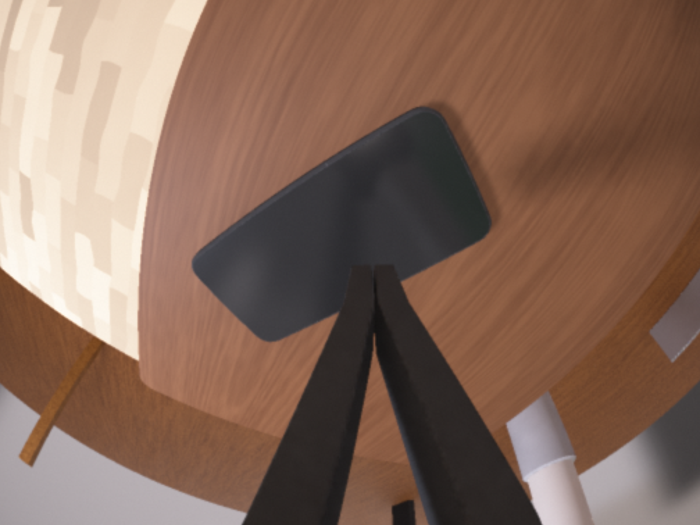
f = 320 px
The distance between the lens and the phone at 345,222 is 15cm.
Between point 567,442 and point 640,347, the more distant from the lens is point 640,347.
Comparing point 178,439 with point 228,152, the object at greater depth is point 178,439.
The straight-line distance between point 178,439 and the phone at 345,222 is 258cm.
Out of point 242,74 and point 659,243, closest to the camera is point 242,74.
